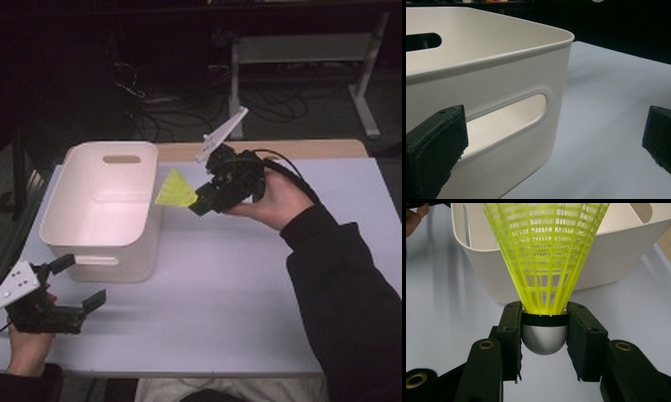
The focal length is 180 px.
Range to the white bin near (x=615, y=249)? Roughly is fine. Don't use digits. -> two hundred eighteen millimetres
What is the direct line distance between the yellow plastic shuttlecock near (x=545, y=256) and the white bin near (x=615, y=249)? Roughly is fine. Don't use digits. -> one hundred seventy-eight millimetres
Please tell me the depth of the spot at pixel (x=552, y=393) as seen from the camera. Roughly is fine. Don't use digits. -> two hundred fifty-four millimetres
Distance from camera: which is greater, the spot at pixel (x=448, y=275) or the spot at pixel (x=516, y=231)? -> the spot at pixel (x=448, y=275)
